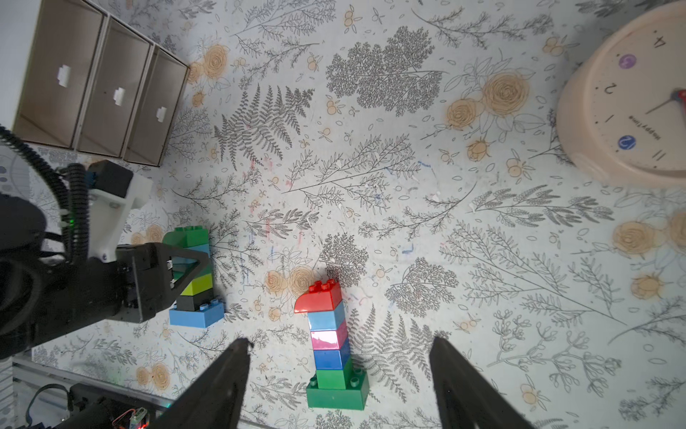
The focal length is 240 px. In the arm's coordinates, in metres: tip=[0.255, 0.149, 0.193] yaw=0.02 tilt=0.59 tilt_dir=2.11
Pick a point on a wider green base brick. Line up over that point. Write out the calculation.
Wider green base brick: at (336, 395)
Spot straight below the gripper: (392, 270)
Offset right in the image: about -0.054 m
Offset up in the image: about -0.122 m
Image right, in the arm's axes = (cos(yaw), sin(yaw)) = (cos(0.02), sin(0.02)) = (1.000, 0.020)
Image up, in the arm's axes = (-sin(yaw), cos(yaw)) = (-0.020, 1.000)
Move = offset right * image right + offset up * image up = -0.054 * (1.000, 0.020) + (-0.122) * (-0.020, 1.000) = (-0.052, -0.123) m
Target = tip + move = (0.255, 0.149) + (-0.052, -0.123) = (0.203, 0.026) m
Distance to move = sqrt((-0.052)^2 + (-0.123)^2) = 0.134 m
Lined up to begin with (within 0.02 m)? 0.134 >= 0.02, so no
